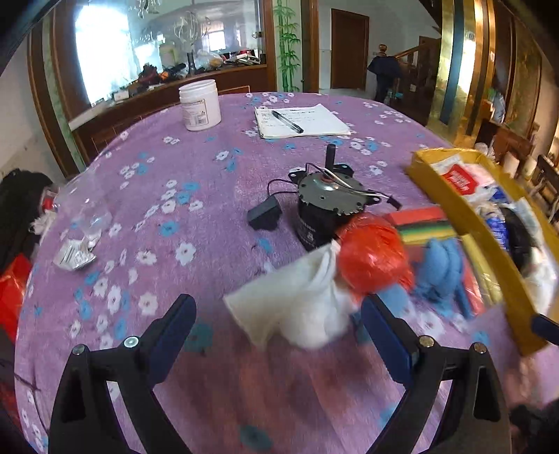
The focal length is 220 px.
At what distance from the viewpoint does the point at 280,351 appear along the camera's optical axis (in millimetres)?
134

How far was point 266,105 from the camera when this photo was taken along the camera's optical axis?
48.9 centimetres

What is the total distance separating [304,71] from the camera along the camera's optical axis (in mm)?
1030

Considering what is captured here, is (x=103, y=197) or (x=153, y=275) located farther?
(x=103, y=197)

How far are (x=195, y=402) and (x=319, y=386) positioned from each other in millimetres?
87

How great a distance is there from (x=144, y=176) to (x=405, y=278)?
1.268 feet

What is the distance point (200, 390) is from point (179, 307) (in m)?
0.07

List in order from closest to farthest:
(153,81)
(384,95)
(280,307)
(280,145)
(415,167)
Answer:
(280,307) → (415,167) → (280,145) → (153,81) → (384,95)

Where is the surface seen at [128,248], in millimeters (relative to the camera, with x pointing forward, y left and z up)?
(191, 162, -14)

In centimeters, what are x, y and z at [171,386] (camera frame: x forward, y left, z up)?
(11.3, 7.8, -11.0)

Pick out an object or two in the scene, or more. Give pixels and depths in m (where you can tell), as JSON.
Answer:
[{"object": "notepad", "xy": [300, 121], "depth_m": 0.409}, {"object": "purple tablecloth", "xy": [182, 196], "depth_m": 0.254}, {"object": "motor", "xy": [323, 206], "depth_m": 0.152}, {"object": "yellow tray", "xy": [489, 244]}, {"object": "white cloth", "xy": [297, 307], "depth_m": 0.125}, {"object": "white jar", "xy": [200, 105], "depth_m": 0.371}]

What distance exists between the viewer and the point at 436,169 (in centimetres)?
25.6

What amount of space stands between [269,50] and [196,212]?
1098 mm

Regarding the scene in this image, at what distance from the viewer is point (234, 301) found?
0.14 m

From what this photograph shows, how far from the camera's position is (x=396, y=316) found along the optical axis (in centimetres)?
12.6

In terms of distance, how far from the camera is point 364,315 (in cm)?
10.3

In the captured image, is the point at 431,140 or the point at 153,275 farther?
the point at 431,140

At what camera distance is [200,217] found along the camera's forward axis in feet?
0.74
